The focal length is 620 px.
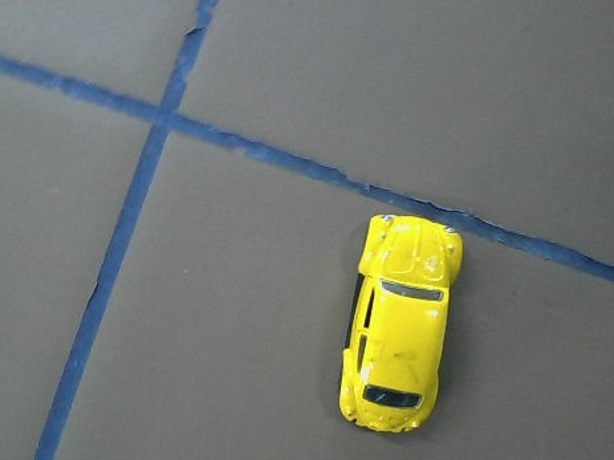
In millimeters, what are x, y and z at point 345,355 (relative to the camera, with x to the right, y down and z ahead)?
(19, 63, 307)

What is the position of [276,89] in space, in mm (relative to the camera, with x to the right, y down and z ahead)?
(-16, -75, 332)

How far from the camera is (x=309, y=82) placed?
333 mm

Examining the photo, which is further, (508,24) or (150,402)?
(508,24)

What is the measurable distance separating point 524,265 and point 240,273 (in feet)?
0.48

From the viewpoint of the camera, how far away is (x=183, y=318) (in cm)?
31.5

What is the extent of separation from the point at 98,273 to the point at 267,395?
4.25 inches

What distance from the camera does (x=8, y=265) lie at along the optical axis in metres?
0.32

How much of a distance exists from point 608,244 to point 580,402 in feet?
0.27

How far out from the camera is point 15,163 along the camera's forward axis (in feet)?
1.06

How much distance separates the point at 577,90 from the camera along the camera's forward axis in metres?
0.34

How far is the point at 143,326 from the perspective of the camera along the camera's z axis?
1.031 feet

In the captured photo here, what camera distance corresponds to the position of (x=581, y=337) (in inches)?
12.67

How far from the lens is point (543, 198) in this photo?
1.081 feet

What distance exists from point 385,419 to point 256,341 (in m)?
0.07

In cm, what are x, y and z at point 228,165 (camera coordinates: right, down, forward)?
(-4.1, -3.4, 32.6)

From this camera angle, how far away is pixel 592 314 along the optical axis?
0.32m

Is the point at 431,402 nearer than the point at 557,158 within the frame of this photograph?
Yes

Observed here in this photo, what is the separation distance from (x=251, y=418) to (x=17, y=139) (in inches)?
7.56

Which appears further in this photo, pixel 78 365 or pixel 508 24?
pixel 508 24

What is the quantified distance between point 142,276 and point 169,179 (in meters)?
0.05
